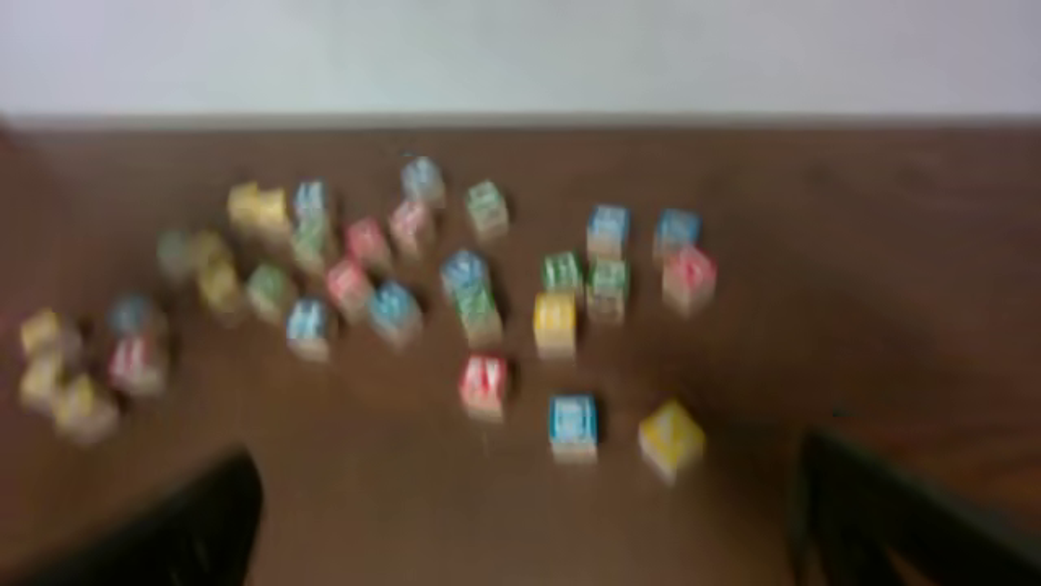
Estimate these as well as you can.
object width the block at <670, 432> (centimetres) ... 3.9
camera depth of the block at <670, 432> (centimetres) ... 33.6
